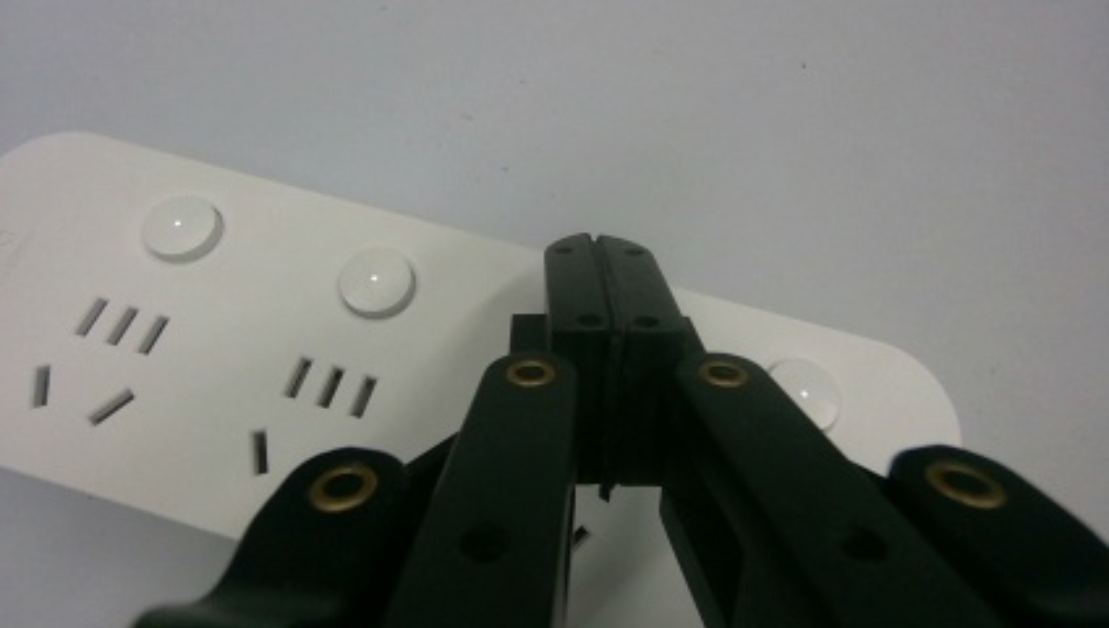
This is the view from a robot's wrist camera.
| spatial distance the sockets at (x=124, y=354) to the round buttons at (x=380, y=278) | 1.9in |
